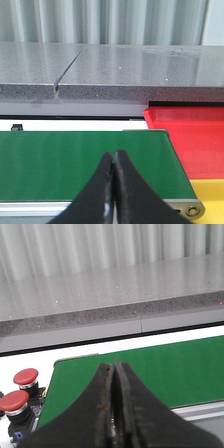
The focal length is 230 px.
Let me know the depth of the red tray at (x=211, y=140).
1) 29.8 in
2) 18.9 in
3) 11.9 in
2
Estimate the true distance between the belt at (x=57, y=163) and the red tray at (x=211, y=140).
1) 13.0 in
2) 6.8 in
3) 1.9 in
4) 3.6 in
1
What is the direct line distance between the surface at (x=128, y=146) and the surface at (x=86, y=72)?
1) 58.4 in
2) 26.9 in
3) 126.8 in
4) 12.4 in
4
